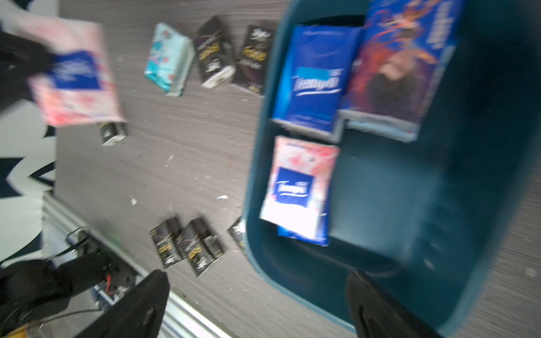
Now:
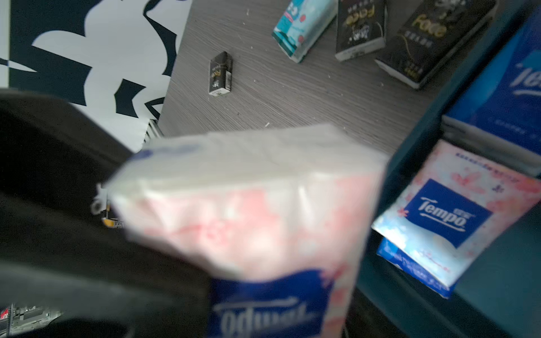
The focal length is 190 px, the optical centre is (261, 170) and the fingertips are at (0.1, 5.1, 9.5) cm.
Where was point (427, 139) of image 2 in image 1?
[272, 136]
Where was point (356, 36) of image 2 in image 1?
[211, 68]
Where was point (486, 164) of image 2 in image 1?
[302, 145]
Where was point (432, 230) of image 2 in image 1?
[292, 203]
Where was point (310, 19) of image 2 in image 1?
[173, 59]
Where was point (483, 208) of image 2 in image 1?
[310, 176]
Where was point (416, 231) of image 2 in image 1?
[285, 208]
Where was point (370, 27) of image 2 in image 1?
[219, 59]
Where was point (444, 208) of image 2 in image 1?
[292, 184]
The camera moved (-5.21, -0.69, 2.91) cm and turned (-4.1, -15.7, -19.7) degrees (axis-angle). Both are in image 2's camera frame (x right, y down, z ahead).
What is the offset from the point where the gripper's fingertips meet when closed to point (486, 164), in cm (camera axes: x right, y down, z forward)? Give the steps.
Same point in image 1: (302, 145)
Lens distortion: small
Corrected for the turn = (302, 145) rotated by (4.1, 15.7, 19.7) degrees = (371, 155)
Parallax in x = 371 − 486 = -115 px
Pixels from centre = 371 − 261 = 110 px
Depth = (focal length × move right − pixels from centre × move ahead) ÷ parallax = (190 × (-5.21) − 110 × 2.91) ÷ (-115) = (-989.9 − 320.1) ÷ (-115) = -1310 ÷ (-115) = 11.4 cm
Right of the camera = (x − centre x) × depth ÷ focal length = (486 − 261) × 11.4 ÷ 190 = 13.5 cm
Down from the camera = (y − centre y) × depth ÷ focal length = (164 − 170) × 11.4 ÷ 190 = -0.4 cm
Offset = (right, down, depth) − fingertips = (13.5, -0.4, 11.4) − (0.1, 5.1, 9.5) = (13.4, -5.5, 1.9) cm
Between the fingers? no
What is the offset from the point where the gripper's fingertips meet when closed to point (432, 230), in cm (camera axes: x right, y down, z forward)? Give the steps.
Same point in image 1: (292, 203)
Lens distortion: small
Corrected for the turn = (292, 203) rotated by (4.1, 15.7, 19.7) degrees = (336, 210)
Parallax in x = 336 − 432 = -96 px
Pixels from centre = 336 − 261 = 75 px
Depth = (focal length × move right − pixels from centre × move ahead) ÷ parallax = (190 × (-5.21) − 75 × 2.91) ÷ (-96) = (-989.9 − 218.25) ÷ (-96) = -1208.15 ÷ (-96) = 12.6 cm
Right of the camera ≈ 11.4 cm
Down from the camera ≈ 3.8 cm
Offset = (right, down, depth) − fingertips = (11.4, 3.8, 12.6) − (0.1, 5.1, 9.5) = (11.3, -1.3, 3.1) cm
Between the fingers? no
